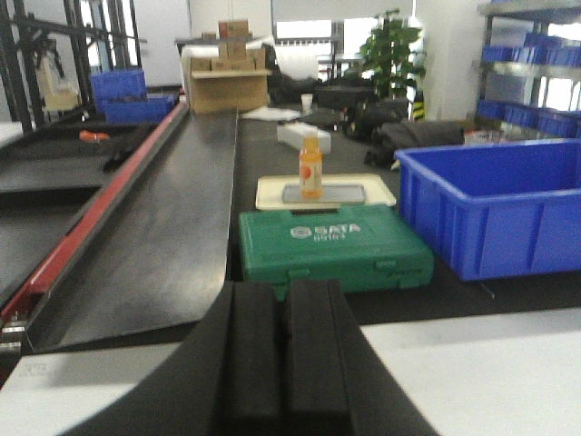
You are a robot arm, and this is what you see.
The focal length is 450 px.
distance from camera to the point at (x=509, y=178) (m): 1.124
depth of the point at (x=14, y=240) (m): 1.317
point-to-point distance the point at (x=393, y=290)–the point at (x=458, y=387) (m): 0.208
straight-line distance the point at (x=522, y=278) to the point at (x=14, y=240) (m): 1.317
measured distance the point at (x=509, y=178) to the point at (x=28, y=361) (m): 1.101
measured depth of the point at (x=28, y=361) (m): 0.739
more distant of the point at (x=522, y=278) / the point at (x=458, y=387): point at (x=522, y=278)
